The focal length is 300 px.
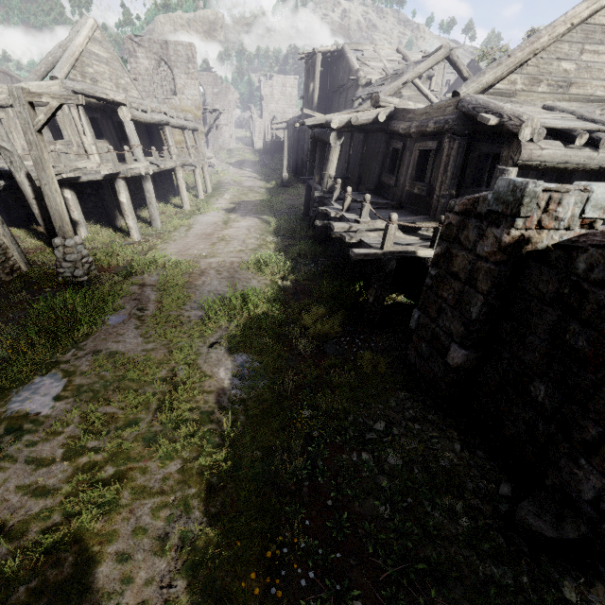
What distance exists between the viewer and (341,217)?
31.9ft

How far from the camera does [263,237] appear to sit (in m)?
13.6

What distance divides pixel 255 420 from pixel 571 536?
12.8 feet

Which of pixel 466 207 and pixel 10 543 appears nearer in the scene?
pixel 10 543

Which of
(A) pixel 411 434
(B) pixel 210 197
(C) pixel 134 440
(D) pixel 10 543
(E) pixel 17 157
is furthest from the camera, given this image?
(B) pixel 210 197

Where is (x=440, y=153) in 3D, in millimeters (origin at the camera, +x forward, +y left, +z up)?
(8406, -3848, 4137)

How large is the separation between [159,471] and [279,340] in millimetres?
3418

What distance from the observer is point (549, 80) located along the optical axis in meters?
7.92

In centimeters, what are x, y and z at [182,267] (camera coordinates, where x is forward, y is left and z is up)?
(966, 382, 110)

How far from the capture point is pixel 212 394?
4965 mm

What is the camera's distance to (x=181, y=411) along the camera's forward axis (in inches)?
180

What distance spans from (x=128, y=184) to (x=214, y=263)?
33.0ft

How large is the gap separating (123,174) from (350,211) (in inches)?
351

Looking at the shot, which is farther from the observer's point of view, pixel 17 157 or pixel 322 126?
pixel 322 126

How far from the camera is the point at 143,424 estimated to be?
14.5ft

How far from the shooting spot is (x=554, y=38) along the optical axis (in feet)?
24.1

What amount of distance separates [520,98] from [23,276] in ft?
49.4

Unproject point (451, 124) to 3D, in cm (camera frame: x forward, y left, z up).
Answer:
(778, -383, 458)

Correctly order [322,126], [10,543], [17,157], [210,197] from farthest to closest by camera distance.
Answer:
1. [210,197]
2. [322,126]
3. [17,157]
4. [10,543]

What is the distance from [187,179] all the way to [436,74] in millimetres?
24355

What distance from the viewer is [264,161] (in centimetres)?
4091

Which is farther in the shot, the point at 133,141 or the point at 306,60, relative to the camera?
the point at 306,60

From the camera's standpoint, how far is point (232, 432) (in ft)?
13.9
